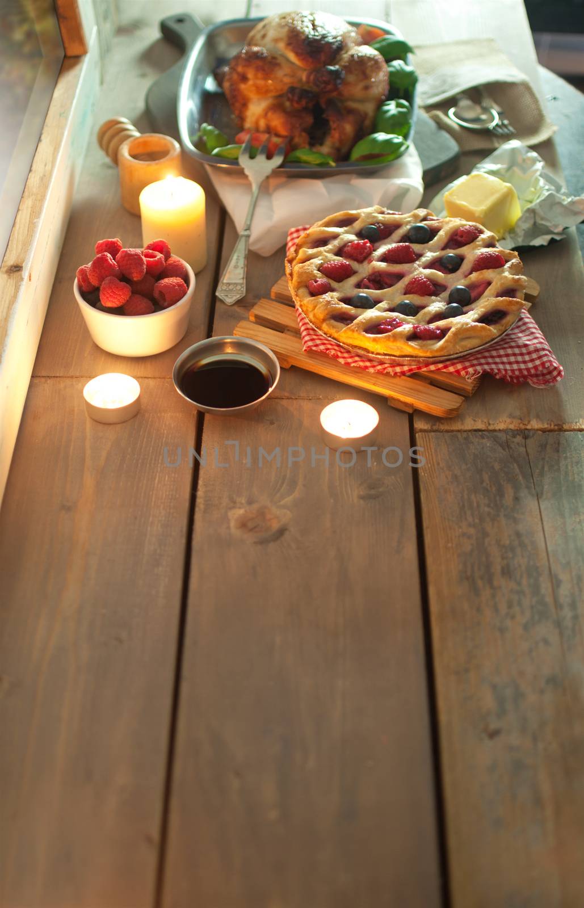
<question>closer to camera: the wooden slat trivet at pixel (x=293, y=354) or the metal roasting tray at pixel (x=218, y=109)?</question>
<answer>wooden slat trivet</answer>
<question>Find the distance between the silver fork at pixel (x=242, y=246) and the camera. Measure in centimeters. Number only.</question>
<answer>102.5</answer>
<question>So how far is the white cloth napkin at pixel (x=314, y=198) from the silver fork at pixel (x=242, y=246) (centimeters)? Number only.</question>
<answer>8.5</answer>
